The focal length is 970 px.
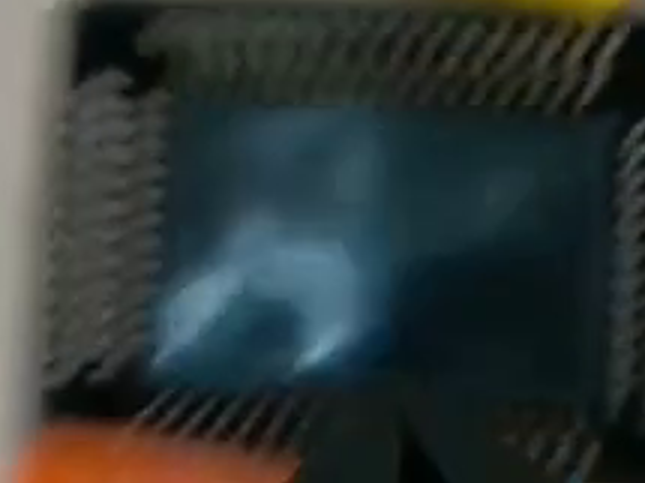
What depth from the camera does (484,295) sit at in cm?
28.4

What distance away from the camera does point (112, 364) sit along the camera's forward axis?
274 millimetres

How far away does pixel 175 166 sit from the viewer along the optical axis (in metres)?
0.294

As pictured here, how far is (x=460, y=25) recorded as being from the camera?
9.98 inches

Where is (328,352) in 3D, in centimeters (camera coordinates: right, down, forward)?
(0.2, 3.3, 28.5)

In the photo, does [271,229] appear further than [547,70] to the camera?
Yes

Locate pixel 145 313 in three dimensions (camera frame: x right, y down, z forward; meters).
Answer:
(-0.053, 0.022, 0.288)

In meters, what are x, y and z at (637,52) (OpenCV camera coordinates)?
(0.075, -0.045, 0.236)

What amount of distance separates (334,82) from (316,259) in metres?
0.052

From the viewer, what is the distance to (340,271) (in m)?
0.288

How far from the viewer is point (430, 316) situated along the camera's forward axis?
0.285 m

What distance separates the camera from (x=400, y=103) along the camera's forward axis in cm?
28.9

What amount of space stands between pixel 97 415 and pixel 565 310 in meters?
0.135

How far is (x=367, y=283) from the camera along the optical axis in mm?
288

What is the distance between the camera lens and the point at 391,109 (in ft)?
0.953

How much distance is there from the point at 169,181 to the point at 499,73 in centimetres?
10.2

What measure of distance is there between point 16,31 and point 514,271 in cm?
17.0

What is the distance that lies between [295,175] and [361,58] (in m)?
0.041

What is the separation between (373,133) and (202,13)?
0.200 ft
